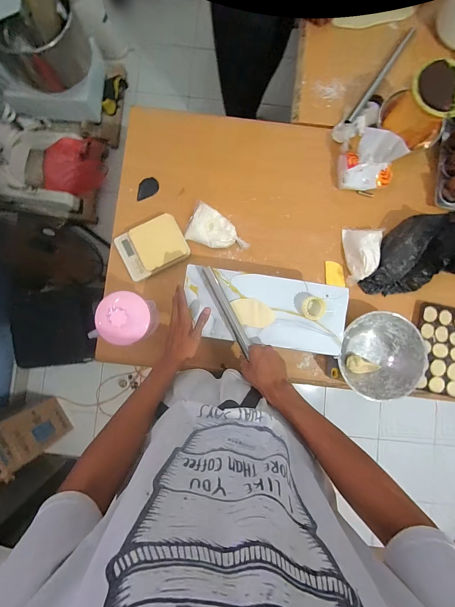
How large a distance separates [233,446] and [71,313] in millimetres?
1128

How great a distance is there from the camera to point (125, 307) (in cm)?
60.3

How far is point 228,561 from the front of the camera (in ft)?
0.727

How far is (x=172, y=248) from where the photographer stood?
0.757 metres

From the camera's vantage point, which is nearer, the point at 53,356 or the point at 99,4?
the point at 53,356

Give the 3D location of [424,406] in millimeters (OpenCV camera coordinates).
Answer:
(1045, 547, 1460)

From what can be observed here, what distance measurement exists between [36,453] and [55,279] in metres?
0.788

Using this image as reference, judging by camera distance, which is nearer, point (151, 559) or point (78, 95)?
point (151, 559)

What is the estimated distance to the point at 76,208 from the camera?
1.475 m

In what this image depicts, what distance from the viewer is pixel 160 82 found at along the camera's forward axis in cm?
172.6

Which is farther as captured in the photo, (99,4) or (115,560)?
(99,4)

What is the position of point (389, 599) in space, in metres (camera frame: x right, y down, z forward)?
(0.141, 0.258, 0.241)

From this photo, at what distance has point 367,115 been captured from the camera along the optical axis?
752mm

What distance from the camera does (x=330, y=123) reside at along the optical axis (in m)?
0.785

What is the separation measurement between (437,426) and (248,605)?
1.747 metres

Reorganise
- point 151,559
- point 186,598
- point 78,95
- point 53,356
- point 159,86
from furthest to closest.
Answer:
point 159,86
point 78,95
point 53,356
point 151,559
point 186,598

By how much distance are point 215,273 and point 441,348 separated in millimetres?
667

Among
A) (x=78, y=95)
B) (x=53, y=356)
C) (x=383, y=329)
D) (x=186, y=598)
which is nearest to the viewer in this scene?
(x=186, y=598)

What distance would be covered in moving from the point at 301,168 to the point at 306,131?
10.3 centimetres

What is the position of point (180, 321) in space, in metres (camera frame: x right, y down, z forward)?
(-0.101, 0.039, 0.590)

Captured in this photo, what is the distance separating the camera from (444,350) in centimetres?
76.6

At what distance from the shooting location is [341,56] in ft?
2.605

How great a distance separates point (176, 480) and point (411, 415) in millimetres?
1616
